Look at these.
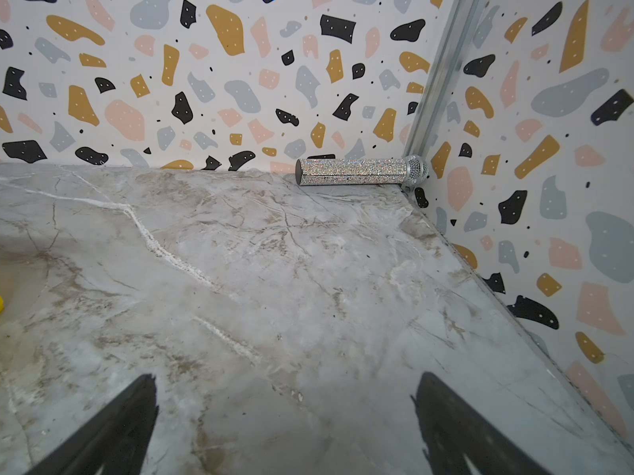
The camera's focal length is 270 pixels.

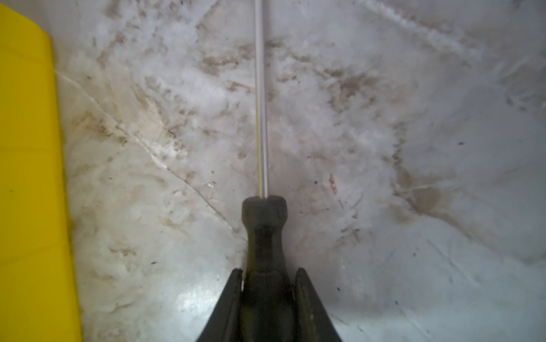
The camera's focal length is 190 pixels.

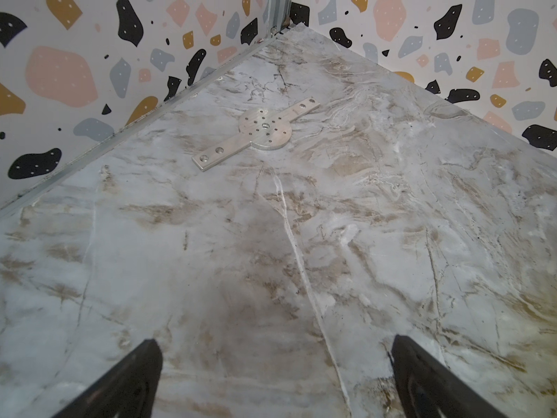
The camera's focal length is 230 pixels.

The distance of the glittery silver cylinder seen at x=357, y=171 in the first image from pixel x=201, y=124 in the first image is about 27cm.
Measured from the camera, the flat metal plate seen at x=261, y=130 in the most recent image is 29cm away.
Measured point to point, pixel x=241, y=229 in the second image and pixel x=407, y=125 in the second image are 9cm apart.
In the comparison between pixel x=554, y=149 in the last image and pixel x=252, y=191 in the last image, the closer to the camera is pixel x=252, y=191 in the last image.
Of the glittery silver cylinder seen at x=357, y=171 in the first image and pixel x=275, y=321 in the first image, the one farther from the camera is the glittery silver cylinder seen at x=357, y=171 in the first image.
